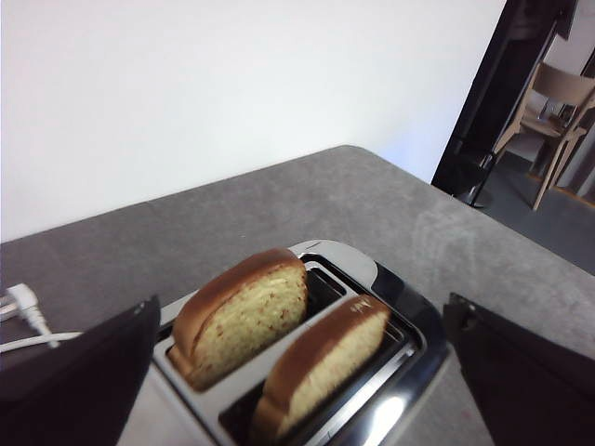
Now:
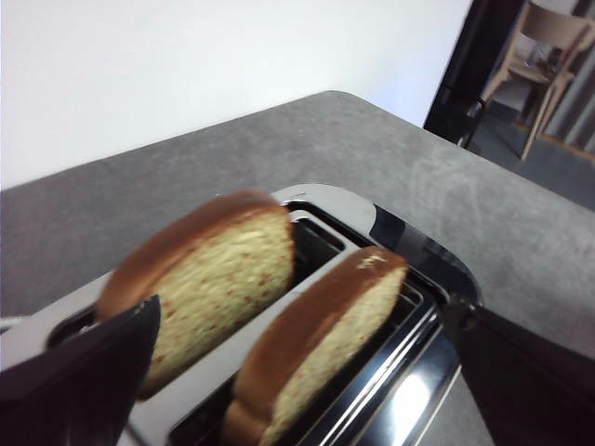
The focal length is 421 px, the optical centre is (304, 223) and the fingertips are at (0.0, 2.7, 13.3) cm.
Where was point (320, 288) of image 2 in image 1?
[324, 323]
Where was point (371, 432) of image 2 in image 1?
[358, 429]
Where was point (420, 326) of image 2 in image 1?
[401, 358]
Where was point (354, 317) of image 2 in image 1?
[348, 345]
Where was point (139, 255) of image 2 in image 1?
[205, 291]
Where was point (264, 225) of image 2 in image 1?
[287, 274]
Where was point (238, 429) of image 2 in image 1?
[265, 416]
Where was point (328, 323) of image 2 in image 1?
[328, 347]
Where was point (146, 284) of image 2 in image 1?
[209, 312]
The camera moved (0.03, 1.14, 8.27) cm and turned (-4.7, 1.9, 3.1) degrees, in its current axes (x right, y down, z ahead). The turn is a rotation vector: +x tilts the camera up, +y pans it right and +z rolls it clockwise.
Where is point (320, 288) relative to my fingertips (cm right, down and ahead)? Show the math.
Same point in image 1: (324, 323)
Lens distortion: small
Corrected for the turn = (324, 323) rotated by (4.7, -1.9, -3.1) degrees = (314, 286)
Shift in x = 314 − 320 = -6 px, too small to triangulate
Depth by eye ≈ 16.8 cm
Right of the camera = (x − centre x) × depth / focal length = (320 − 304) × 16.8 / 421 = 0.6 cm
Down from the camera = (y − centre y) × depth / focal length = (288 − 223) × 16.8 / 421 = 2.6 cm
From the fingertips = (right, down, depth) − fingertips = (0.6, 2.6, 16.8) − (0.0, 2.7, 13.3) = (0.6, -0.1, 3.5) cm
Between the fingers? no
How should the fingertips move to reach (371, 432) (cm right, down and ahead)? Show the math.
Same point in image 1: (358, 429)
Lens distortion: small
Corrected for the turn = (358, 429) rotated by (4.7, -1.9, -3.1) degrees = (352, 384)
Shift in y = 384 − 432 = -48 px
Pixels from centre = 384 − 223 = 161 px
Depth = (focal length × move down − pixels from centre × move ahead) / shift = (421 × 1.14 − 161 × 8.27) / (-48) = (479.94 − 1331.47) / (-48) = -851.53 / (-48) = 17.7 cm
Right of the camera = (x − centre x) × depth / focal length = (371 − 304) × 17.7 / 421 = 2.8 cm
Down from the camera = (y − centre y) × depth / focal length = (432 − 223) × 17.7 / 421 = 8.8 cm
From the fingertips = (right, down, depth) − fingertips = (2.8, 8.8, 17.7) − (0.0, 2.7, 13.3) = (2.8, 6.1, 4.4) cm
Between the fingers? no
